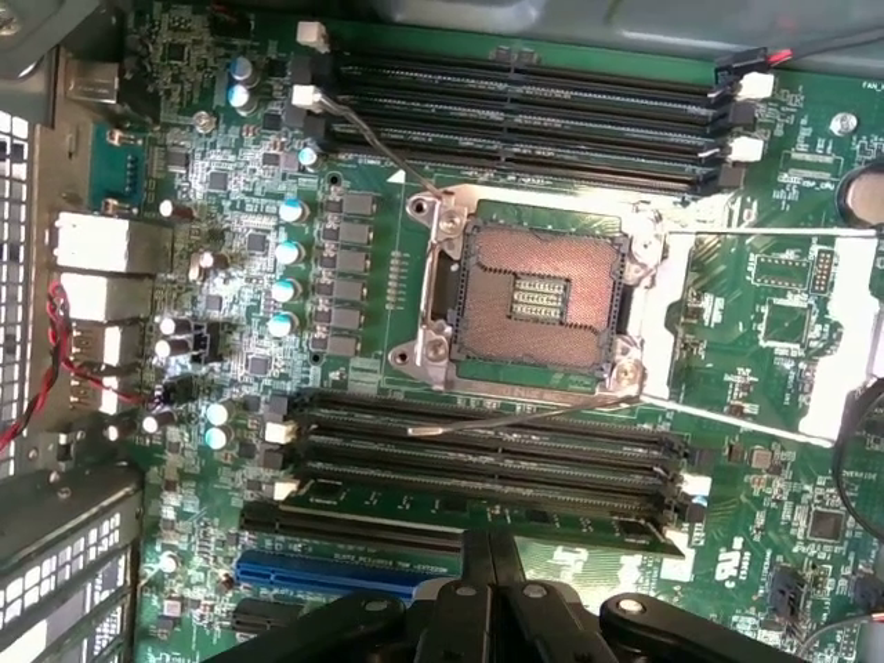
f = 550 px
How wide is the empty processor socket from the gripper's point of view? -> 5.9 centimeters
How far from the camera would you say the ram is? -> 19.3 centimeters
